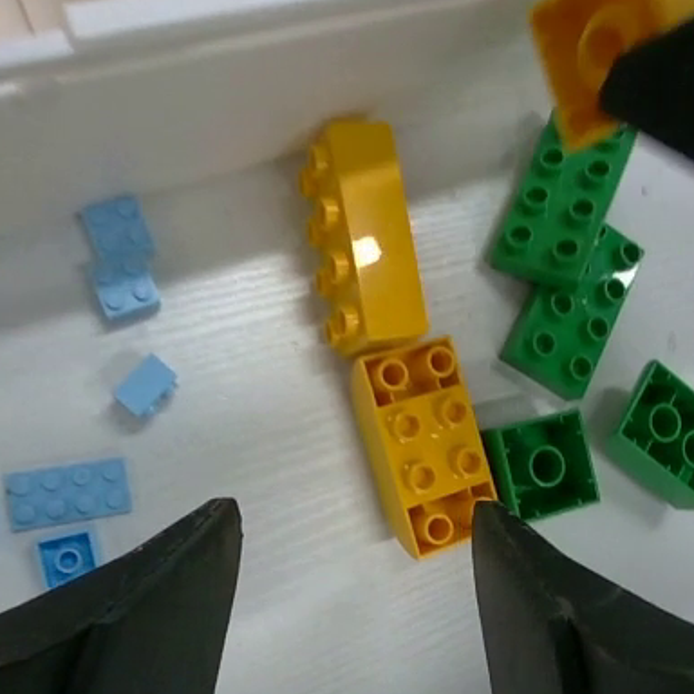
**Gripper needs to go left or right to reach the long green brick at 671,441? Tell me briefly.**
Going by the photo, right.

**Gripper needs to go left or right to reach the green studded brick at 539,456? Tell me briefly.**
Going by the photo, right.

**Gripper needs to go left or right to reach the yellow brick at 582,31? Tell me briefly.**
Going by the photo, right.

**Gripper needs to go left or right to reach the yellow-orange two-by-four plastic brick at 411,396? Tell me briefly.**
Going by the photo, right.

**distance from camera to the yellow brick at 582,31? Tell me briefly.**
It's 149 mm away.

